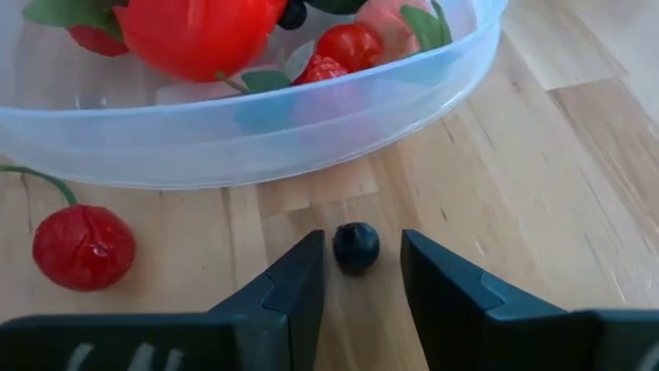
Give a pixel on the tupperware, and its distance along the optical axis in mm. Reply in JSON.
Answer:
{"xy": [308, 123], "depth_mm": 82}

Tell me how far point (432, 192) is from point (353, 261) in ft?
0.139

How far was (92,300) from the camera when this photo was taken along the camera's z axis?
0.105 m

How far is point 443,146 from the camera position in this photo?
5.31 inches

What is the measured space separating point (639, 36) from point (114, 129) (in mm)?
239

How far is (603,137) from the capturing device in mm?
141

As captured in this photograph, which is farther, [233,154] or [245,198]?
[245,198]

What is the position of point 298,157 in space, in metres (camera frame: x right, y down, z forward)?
(-0.010, -0.008, 0.090)

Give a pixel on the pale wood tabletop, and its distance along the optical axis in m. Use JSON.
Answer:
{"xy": [577, 186], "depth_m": 0.131}

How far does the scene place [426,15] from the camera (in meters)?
0.105

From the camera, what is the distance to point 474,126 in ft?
0.460

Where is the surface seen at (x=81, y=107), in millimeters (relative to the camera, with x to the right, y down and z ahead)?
(-103, -32, 135)

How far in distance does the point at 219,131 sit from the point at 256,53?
0.057 m

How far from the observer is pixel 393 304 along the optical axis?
4.24 inches

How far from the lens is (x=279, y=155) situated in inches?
3.49

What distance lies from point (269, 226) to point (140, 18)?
0.078 metres

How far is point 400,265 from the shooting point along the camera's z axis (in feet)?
0.372

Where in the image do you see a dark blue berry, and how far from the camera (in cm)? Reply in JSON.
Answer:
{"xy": [356, 247], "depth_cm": 10.6}

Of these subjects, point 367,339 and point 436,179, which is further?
point 436,179

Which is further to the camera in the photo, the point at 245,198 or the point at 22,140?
the point at 245,198
